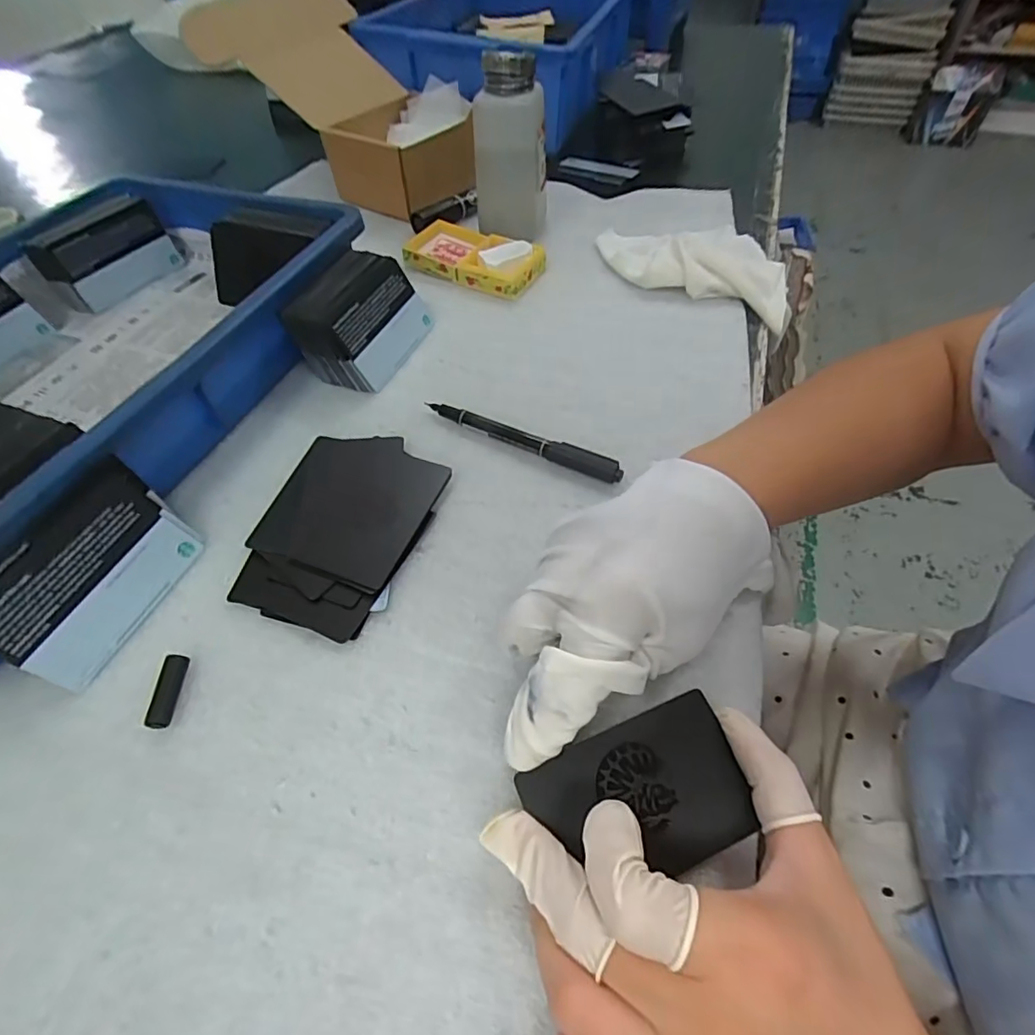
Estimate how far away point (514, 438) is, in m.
0.323
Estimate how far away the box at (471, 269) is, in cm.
43.8
